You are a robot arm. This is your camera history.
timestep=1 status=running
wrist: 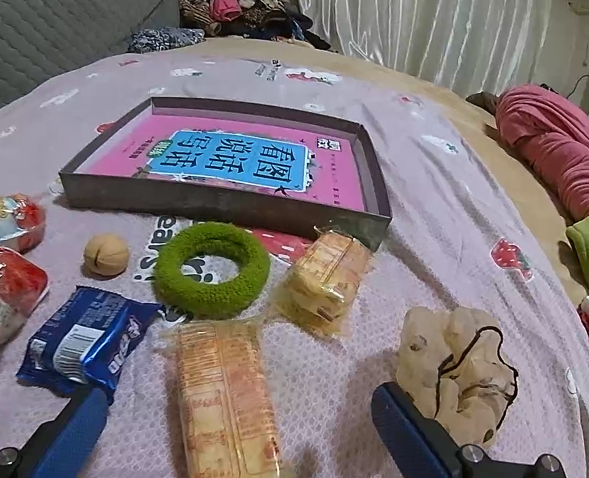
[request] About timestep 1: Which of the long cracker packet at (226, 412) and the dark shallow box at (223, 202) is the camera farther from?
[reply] The dark shallow box.
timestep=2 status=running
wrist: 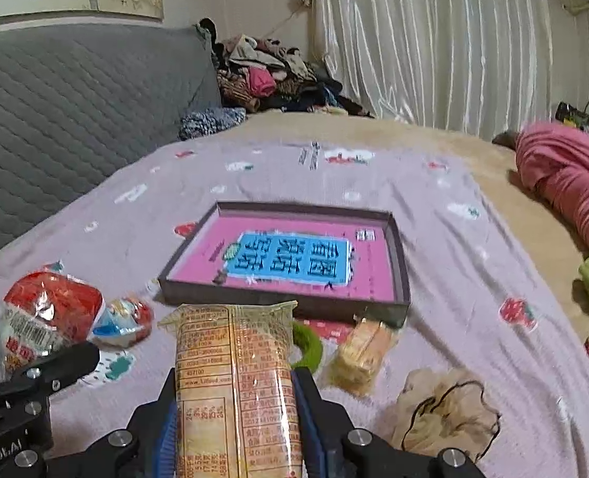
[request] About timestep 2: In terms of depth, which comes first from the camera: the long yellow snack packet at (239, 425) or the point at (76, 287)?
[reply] The long yellow snack packet at (239, 425).
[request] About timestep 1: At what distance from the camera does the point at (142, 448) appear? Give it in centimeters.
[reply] 11.1 centimetres.
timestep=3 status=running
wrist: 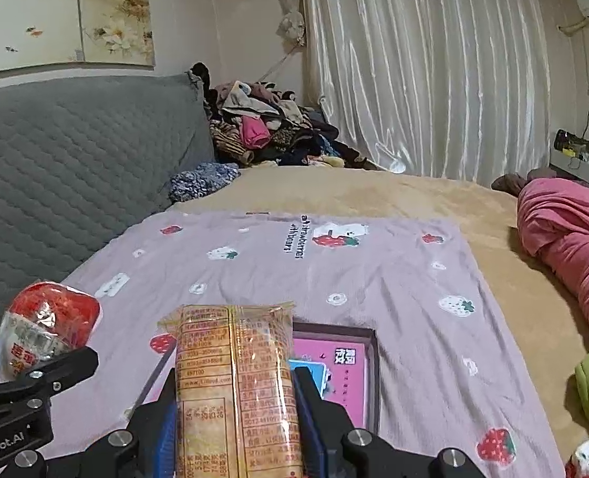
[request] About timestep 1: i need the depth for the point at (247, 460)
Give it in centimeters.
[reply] 10.1 centimetres.
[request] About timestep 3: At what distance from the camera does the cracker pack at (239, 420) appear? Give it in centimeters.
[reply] 8.2 centimetres.
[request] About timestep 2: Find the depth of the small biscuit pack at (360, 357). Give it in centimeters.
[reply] 26.8 centimetres.
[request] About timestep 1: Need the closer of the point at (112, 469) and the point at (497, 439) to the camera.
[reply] The point at (112, 469).
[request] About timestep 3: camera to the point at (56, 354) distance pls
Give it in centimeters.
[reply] 13.0 centimetres.
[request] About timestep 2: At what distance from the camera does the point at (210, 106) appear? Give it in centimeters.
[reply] 160.6 centimetres.
